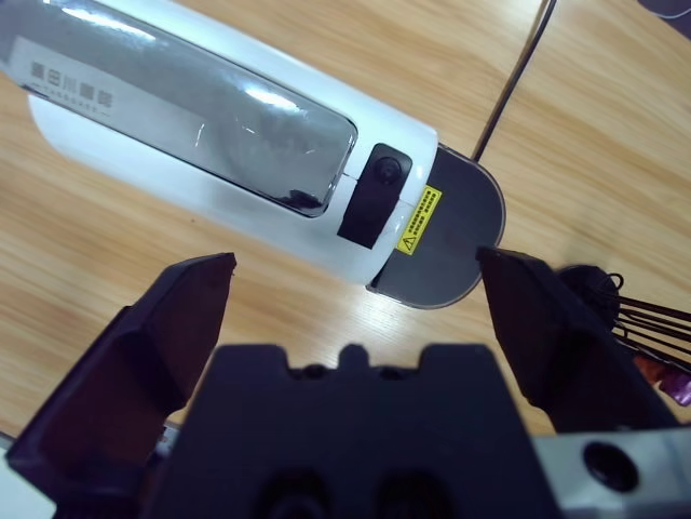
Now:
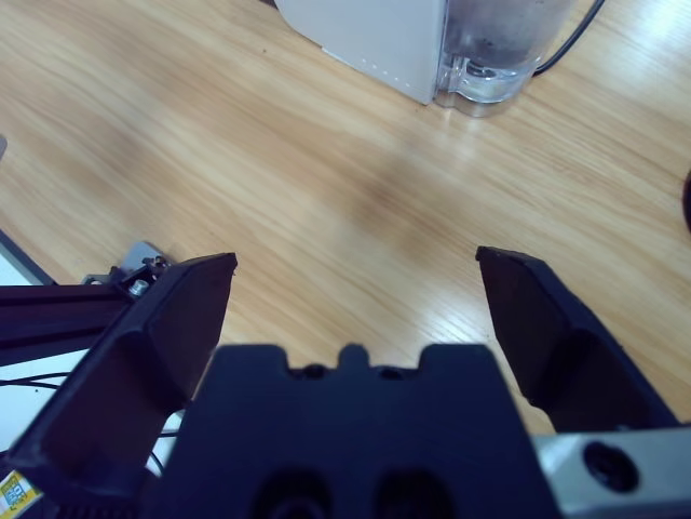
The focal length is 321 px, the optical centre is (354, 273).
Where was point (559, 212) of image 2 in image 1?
[453, 331]
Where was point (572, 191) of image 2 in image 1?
[460, 316]
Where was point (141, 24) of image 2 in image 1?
[44, 192]
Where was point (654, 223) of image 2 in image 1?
hidden
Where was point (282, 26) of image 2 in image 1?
hidden
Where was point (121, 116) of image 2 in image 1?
[52, 290]
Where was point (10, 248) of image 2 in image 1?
out of view
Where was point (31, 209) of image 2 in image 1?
out of view
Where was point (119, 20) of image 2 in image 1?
[14, 186]
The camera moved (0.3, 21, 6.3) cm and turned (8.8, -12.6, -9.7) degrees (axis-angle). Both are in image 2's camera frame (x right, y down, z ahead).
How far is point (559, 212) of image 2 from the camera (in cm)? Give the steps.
In image 1: (453, 331)
Lens distortion: small
Corrected for the turn = (453, 331) rotated by (-8.8, 12.6, 9.7) degrees = (526, 418)
Disparity in y = 418 - 212 = 206 px
Pixels from centre = 418 - 273 = 145 px
Depth = (focal length × move down - pixels from centre × move ahead) / disparity = (321 × 21 - 145 × 6.3) / 206 = (6741 - 913.5) / 206 = 5827.5 / 206 = 28.3 cm
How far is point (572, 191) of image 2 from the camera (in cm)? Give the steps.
In image 1: (460, 316)
Lens distortion: small
Corrected for the turn = (460, 316) rotated by (-8.8, 12.6, 9.7) degrees = (537, 402)
Disparity in y = 402 - 191 = 211 px
Pixels from centre = 402 - 273 = 129 px
Depth = (focal length × move down - pixels from centre × move ahead) / disparity = (321 × 21 - 129 × 6.3) / 211 = (6741 - 812.7) / 211 = 5928.3 / 211 = 28.1 cm
